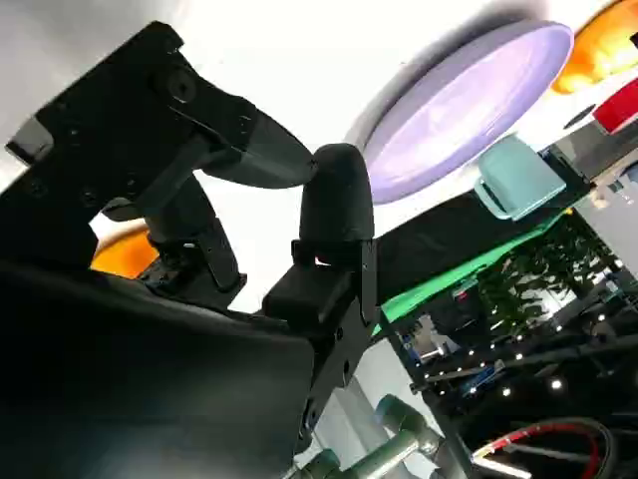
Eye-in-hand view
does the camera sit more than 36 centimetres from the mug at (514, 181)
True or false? True.
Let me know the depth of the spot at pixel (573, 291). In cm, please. I'd say 406.7 centimetres.
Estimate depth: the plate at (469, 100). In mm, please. Its depth is about 335 millimetres.
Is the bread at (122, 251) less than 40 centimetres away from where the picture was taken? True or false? True.
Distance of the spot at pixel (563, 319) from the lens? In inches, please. I'd estimate 171.7 inches.
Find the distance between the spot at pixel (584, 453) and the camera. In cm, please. Depth: 373.8 centimetres.
